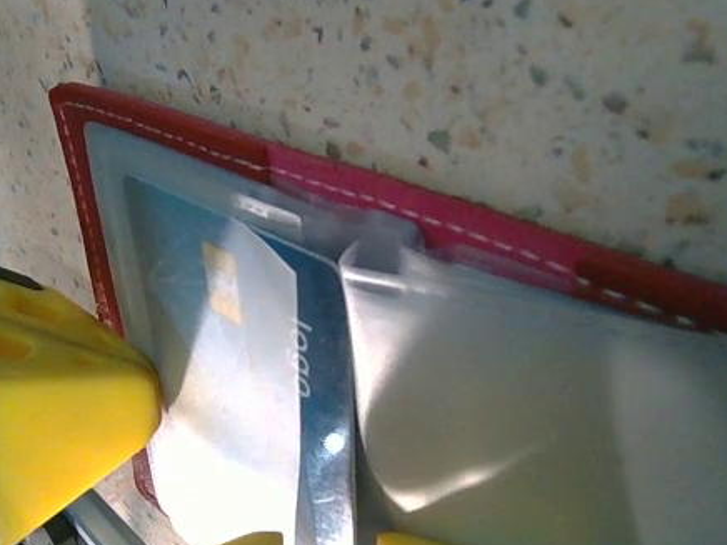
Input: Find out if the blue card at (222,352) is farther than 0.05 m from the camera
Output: Yes
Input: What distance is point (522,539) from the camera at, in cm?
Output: 7.3 cm
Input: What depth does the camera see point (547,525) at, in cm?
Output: 7.0 cm
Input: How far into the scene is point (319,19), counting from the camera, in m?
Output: 0.075 m
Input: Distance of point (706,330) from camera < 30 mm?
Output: No
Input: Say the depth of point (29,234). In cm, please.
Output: 17.8 cm
